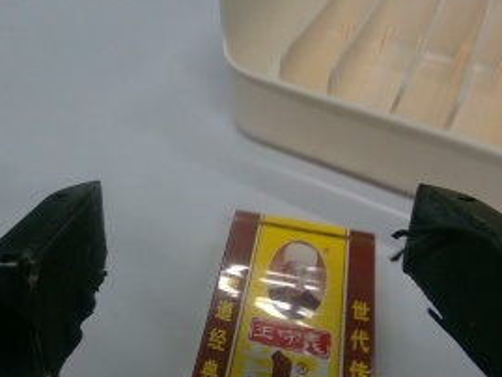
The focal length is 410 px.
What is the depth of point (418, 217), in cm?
9.2
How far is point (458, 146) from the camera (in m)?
0.162
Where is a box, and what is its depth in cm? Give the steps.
Position in the image: (284, 361)
Edges: (209, 311), (374, 311)
Size in pixels = 374 - 209 = 165 px
Real size ≈ 5.9 cm
Distance from the camera = focal length × real size / size in pixels = 410 × 5.9 / 165 = 14.7 cm
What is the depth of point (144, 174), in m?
0.223
